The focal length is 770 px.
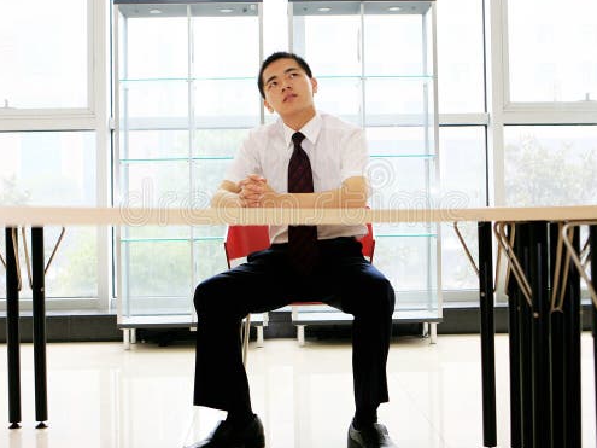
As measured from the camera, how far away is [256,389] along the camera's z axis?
3512mm

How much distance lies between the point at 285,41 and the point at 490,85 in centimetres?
146

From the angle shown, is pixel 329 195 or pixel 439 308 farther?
pixel 439 308

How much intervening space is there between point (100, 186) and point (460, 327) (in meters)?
2.58

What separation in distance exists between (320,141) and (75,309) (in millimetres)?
2989

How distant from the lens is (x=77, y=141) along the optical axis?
529 cm

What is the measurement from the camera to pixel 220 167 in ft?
15.4

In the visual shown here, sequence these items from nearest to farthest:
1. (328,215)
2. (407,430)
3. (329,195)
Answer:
(328,215) → (329,195) → (407,430)

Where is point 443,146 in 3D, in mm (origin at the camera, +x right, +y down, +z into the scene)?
(1017, -543, 5375)

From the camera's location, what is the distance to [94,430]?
113 inches

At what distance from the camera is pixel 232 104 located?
4.73 metres

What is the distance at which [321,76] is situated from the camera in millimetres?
4739

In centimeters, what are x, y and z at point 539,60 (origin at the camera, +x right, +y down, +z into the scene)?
(170, -114, 535)

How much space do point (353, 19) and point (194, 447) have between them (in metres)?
3.10

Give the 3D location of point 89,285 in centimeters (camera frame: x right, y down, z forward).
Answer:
(-144, 42, 534)

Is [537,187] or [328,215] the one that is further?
[537,187]

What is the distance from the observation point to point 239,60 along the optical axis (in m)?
4.83

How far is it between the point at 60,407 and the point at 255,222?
188 centimetres

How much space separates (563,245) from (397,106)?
2.95 m

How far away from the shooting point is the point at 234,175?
9.48 feet

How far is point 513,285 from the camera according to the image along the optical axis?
7.41 ft

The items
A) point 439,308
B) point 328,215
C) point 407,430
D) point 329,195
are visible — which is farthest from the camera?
point 439,308
